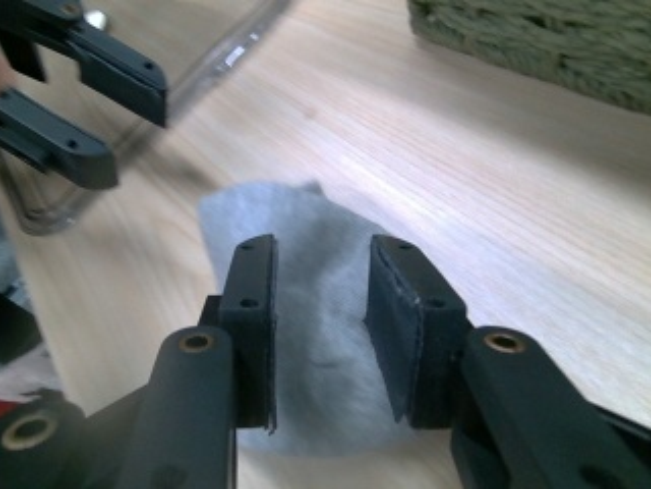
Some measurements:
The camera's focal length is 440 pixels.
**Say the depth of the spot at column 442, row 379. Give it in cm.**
About 7.4 centimetres.

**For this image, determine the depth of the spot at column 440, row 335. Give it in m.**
That's 0.072 metres.

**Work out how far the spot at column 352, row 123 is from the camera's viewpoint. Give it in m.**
Depth: 0.173 metres.

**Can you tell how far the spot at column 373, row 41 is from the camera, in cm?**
Close to 18.9 centimetres.

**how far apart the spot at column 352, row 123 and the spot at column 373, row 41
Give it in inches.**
I get 1.7 inches.

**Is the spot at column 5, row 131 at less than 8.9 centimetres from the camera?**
Nope

